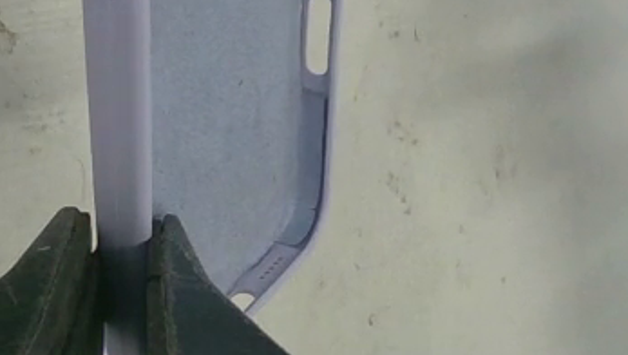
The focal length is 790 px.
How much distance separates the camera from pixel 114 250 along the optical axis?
124 mm

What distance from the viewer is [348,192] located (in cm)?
40.4

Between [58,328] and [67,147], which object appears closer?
[58,328]

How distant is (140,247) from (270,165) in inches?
2.06

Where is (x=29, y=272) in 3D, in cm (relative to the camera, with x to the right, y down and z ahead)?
(-3.9, 1.3, 10.4)

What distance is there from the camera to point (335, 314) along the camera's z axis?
40.0cm

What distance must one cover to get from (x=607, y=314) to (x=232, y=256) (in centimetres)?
54.3

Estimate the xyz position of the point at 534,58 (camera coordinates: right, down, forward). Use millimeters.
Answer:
(143, -80, 557)

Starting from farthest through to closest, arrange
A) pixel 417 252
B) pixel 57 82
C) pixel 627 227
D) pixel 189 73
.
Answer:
pixel 627 227
pixel 417 252
pixel 57 82
pixel 189 73

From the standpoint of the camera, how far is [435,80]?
465 mm

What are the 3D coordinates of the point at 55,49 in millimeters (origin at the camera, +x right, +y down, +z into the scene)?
(-93, -46, 269)

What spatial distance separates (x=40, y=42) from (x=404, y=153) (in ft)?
0.75

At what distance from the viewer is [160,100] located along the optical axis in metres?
0.13

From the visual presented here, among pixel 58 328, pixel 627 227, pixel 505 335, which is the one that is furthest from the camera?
pixel 627 227

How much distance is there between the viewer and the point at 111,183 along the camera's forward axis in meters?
0.12

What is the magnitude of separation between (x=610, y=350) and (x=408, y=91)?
32.7 centimetres

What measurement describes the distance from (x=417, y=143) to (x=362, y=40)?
2.84 inches

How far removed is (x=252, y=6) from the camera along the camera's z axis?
0.15 metres

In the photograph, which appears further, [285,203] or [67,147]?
[67,147]

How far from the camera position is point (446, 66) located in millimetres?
473

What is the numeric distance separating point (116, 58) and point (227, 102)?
0.04 metres

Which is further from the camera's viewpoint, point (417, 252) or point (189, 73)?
point (417, 252)

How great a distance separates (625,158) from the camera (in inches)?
26.63
